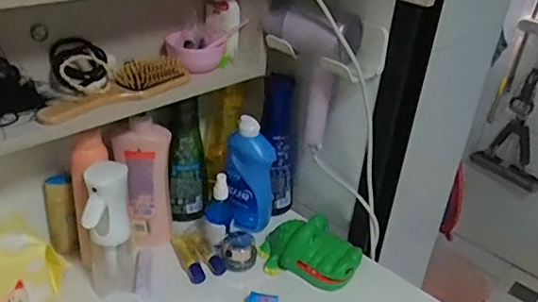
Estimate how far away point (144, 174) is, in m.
0.750
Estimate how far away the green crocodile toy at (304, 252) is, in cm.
79.0
